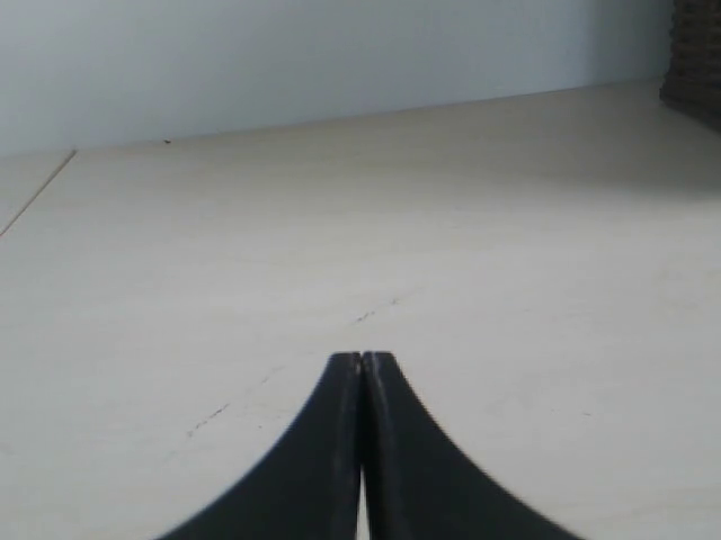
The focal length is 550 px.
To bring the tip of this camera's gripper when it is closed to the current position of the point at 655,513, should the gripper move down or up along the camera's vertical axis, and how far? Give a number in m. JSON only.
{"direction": "down", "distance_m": 0.089}

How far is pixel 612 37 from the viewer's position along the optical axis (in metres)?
0.62

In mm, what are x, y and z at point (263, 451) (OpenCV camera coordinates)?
(-52, 113, 304)

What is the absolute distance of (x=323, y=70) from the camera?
0.63m

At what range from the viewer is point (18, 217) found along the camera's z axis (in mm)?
560

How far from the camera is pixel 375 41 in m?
0.62

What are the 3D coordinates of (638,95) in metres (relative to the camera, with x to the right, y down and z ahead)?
(0.307, -0.165, 0.614)

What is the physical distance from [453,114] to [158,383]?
437 millimetres

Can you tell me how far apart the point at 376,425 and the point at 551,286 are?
0.32 m

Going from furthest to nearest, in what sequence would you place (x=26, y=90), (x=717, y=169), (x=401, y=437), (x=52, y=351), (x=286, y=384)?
(x=26, y=90) → (x=717, y=169) → (x=52, y=351) → (x=286, y=384) → (x=401, y=437)

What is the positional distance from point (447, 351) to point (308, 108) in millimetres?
405

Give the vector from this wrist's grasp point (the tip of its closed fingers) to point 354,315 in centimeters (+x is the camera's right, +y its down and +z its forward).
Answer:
(-0.4, 1.7, 26.3)

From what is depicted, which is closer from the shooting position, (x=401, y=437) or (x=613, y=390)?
(x=401, y=437)

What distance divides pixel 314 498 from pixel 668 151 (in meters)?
0.54

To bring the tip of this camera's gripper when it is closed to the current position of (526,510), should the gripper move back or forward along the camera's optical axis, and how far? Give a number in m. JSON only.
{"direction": "back", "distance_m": 0.055}

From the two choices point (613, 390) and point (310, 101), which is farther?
point (310, 101)

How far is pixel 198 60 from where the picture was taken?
2.043 feet

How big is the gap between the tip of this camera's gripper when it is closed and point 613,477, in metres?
0.21

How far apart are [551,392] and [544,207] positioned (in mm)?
193

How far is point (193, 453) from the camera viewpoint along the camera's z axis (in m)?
0.31

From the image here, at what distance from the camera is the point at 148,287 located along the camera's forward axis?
1.435 ft

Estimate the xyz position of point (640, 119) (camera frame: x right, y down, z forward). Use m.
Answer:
(0.285, -0.127, 0.566)

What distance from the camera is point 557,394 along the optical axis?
310 mm

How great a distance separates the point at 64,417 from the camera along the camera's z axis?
13.43 inches

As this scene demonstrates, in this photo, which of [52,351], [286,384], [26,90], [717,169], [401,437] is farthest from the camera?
[26,90]

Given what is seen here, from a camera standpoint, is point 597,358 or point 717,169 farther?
point 717,169

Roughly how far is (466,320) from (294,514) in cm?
31.4
